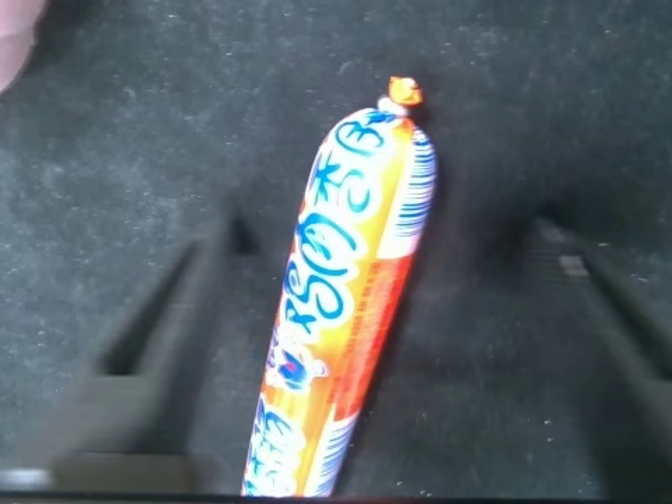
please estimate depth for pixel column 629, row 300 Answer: Approx. 9.5 cm.
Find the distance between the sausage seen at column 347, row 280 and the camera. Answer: Approx. 10.3 cm.
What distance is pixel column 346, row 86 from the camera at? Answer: Approx. 10.4 cm.
